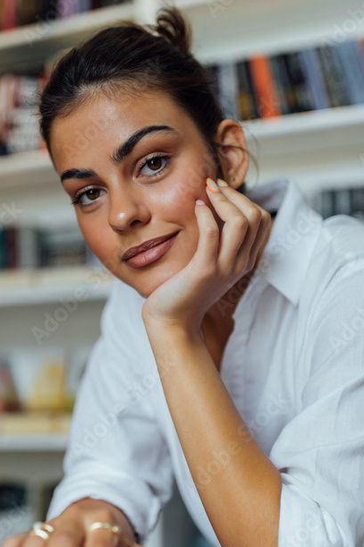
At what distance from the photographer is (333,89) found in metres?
1.77

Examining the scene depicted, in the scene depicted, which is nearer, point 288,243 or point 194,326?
point 194,326

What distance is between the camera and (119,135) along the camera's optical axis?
0.90m

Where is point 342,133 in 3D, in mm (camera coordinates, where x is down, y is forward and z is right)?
(-354, 1808, 409)

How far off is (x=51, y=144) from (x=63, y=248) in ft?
3.36

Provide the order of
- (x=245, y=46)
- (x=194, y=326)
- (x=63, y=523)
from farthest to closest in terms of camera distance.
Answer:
(x=245, y=46), (x=194, y=326), (x=63, y=523)

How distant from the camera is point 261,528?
657mm

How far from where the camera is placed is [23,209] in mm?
2342

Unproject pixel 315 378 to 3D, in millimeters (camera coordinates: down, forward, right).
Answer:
(114, 764, 145)

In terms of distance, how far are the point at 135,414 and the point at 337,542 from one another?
467mm

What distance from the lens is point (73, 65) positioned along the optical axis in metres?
1.00

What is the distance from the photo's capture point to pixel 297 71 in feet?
5.89

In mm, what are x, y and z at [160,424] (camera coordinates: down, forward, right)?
(232, 1068, -33)

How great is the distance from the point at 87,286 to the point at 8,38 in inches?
32.2

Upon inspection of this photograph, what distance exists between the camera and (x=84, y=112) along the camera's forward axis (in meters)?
0.93

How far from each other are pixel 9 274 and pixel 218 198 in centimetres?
126

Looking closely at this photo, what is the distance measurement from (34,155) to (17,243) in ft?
0.86

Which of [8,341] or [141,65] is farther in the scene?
[8,341]

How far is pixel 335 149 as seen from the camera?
194 centimetres

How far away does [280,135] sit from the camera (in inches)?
70.7

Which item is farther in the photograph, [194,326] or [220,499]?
[194,326]

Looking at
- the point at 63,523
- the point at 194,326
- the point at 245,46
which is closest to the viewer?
the point at 63,523

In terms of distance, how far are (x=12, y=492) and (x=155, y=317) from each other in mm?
1439
